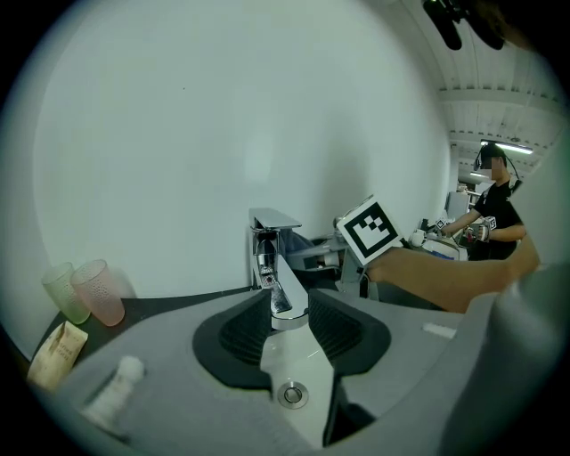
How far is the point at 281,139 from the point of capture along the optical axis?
0.23 m

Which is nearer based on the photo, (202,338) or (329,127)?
(202,338)

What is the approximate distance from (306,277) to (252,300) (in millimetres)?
145

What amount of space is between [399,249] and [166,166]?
36.0 centimetres

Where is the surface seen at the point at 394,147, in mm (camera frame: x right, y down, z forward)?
(425, -311, 400)

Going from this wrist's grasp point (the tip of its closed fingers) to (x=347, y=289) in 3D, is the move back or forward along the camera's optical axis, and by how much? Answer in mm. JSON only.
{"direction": "forward", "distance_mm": 66}

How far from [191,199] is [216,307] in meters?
0.19

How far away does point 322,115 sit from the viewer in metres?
0.25

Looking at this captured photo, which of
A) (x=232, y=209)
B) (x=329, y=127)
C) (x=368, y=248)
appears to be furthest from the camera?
(x=329, y=127)

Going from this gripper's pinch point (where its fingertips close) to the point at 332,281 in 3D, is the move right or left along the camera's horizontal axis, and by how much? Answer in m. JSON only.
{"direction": "right", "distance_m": 0.066}

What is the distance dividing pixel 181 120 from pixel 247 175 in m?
0.14

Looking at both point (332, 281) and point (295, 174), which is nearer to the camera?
point (332, 281)

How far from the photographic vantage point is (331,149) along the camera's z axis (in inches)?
11.05

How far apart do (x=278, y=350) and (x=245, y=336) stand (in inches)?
11.32

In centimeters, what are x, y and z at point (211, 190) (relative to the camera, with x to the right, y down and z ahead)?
(-12.3, -6.0, 20.1)

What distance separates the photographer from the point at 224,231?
0.23 meters

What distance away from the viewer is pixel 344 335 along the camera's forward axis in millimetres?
56

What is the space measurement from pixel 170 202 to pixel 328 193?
1.043 feet

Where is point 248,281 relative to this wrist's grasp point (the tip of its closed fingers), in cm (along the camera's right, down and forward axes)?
(-8.9, 6.8, 16.5)

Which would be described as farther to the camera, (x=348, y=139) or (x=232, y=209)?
(x=348, y=139)

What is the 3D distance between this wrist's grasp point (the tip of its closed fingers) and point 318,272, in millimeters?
105

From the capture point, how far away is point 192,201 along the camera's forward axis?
0.19 meters

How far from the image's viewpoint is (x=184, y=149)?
0.16 meters

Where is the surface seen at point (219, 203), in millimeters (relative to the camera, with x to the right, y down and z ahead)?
(-113, -39, 213)

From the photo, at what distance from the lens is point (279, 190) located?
0.837ft

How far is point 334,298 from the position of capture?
0.252 ft

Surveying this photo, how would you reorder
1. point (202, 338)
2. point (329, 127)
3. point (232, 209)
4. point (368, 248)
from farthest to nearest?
point (329, 127), point (232, 209), point (368, 248), point (202, 338)
